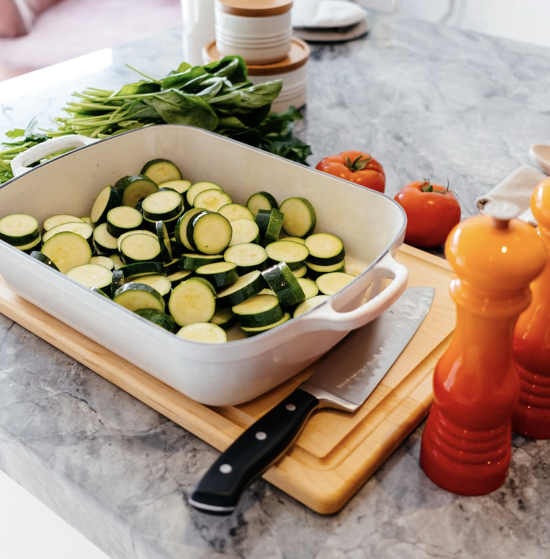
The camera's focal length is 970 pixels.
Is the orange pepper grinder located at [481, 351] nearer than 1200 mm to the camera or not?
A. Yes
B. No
A
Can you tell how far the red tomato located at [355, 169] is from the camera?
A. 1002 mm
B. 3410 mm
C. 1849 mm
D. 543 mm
A
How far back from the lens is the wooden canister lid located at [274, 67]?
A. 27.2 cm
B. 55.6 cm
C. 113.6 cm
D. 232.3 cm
C
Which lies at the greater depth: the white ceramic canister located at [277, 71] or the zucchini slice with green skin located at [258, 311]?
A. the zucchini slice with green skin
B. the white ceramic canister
B
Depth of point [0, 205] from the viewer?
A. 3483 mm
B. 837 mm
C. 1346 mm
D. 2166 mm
B
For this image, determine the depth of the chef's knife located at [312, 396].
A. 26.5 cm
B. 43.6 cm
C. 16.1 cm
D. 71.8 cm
D
